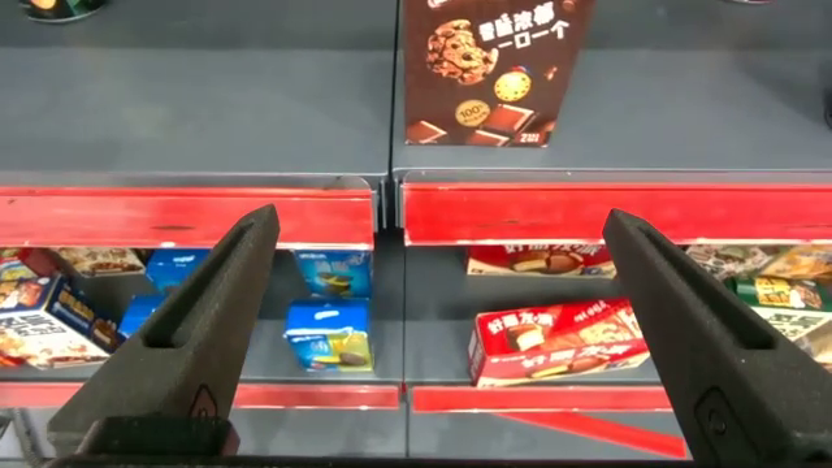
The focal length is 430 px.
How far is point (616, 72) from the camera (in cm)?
31.2
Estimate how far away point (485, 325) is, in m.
0.527
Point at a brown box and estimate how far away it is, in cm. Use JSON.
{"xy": [492, 50], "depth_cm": 21.7}
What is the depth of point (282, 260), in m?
0.685
